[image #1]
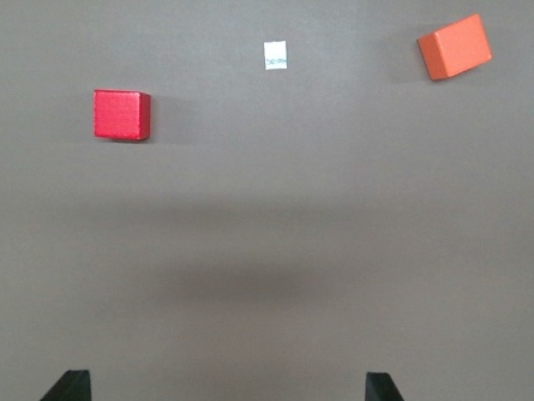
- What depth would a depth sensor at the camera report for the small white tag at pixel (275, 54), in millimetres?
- Maybe 523 mm.
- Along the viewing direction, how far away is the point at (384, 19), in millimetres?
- Somewhere near 518 mm.
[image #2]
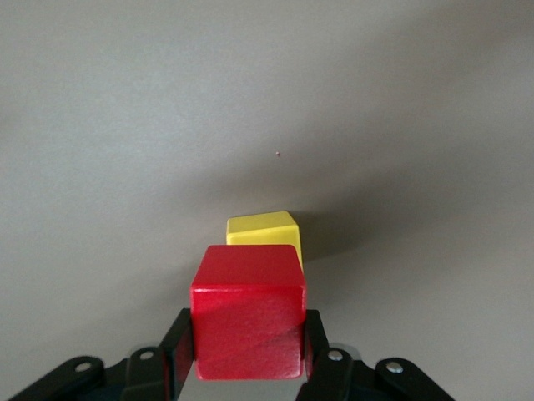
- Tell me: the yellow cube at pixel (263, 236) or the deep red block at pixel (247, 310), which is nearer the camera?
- That would be the deep red block.
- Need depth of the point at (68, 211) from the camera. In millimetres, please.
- Estimated at 247 mm.
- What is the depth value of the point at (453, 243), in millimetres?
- About 290 mm from the camera.
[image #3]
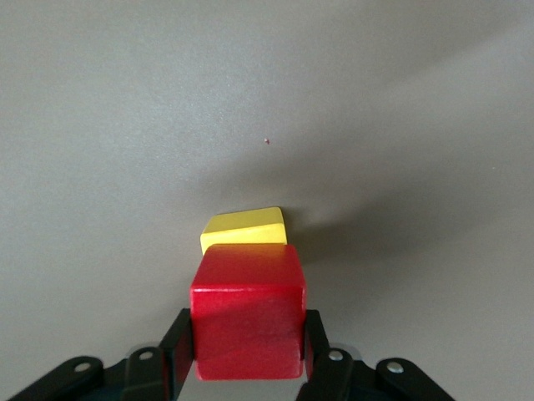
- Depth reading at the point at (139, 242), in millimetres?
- I'd estimate 233 mm.
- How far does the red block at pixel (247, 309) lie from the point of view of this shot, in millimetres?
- 143 mm.
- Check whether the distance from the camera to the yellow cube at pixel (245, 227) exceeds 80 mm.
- Yes.
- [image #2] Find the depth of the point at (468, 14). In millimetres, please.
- I'd estimate 248 mm.
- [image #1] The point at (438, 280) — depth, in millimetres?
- 585 mm.
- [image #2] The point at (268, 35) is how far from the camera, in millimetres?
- 236 mm.
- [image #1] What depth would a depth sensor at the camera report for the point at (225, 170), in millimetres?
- Around 548 mm.
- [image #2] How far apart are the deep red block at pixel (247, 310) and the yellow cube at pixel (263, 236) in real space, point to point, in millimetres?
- They're about 79 mm apart.
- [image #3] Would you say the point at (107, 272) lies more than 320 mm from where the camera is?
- No.
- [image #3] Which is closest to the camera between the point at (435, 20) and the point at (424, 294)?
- The point at (435, 20), by the look of it.
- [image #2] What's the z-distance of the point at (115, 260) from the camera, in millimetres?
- It's 259 mm away.
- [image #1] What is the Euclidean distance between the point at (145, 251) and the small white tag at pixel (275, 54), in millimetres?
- My estimate is 278 mm.
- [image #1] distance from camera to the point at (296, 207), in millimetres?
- Somewhere near 560 mm.
